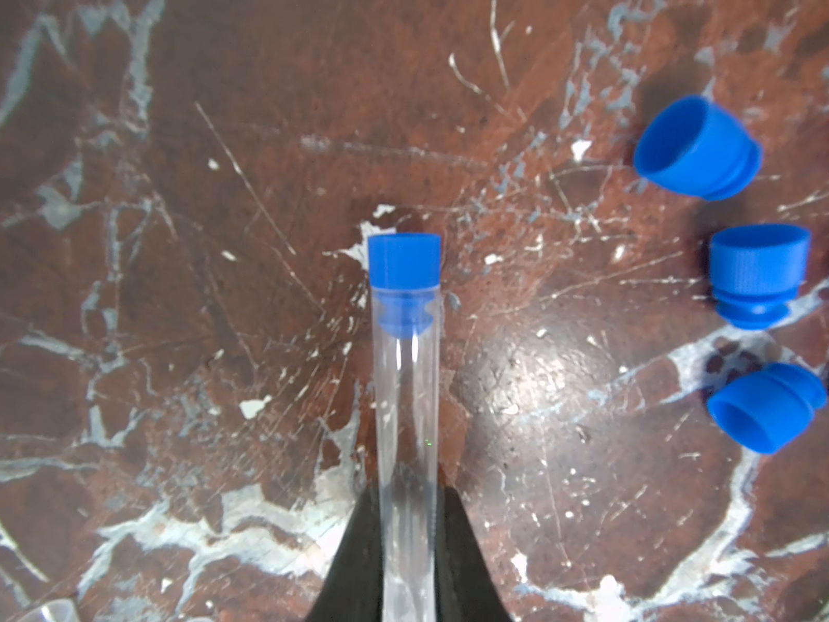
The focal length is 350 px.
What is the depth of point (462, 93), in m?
0.076
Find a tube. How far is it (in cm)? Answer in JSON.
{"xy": [406, 303], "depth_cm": 8.3}
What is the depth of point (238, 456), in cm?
9.3
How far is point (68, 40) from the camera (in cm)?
7.1
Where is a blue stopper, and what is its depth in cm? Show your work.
Pixel: (759, 255)
Opposite edges: (760, 224), (760, 328)
Apparent size = 328 - 224 = 104 px
True size ≈ 2.2 cm
Depth = focal length · true size / apparent size = 350 · 2.2 / 104 = 7.4 cm
